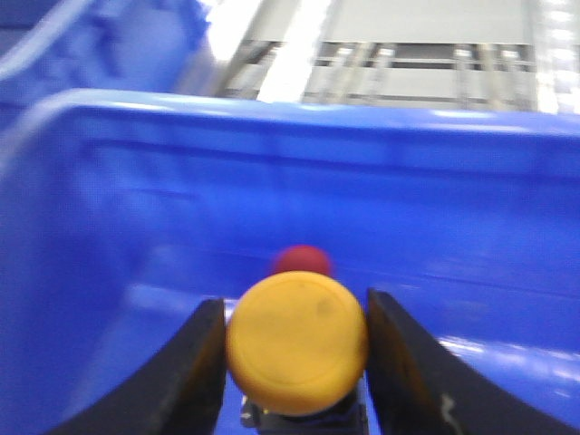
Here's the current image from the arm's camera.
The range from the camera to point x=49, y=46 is 32.0 centimeters.
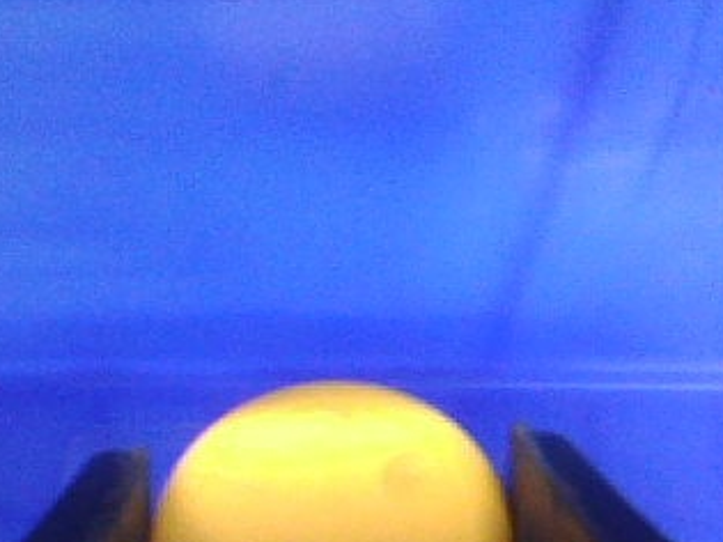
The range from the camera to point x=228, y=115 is 10.5 centimeters.
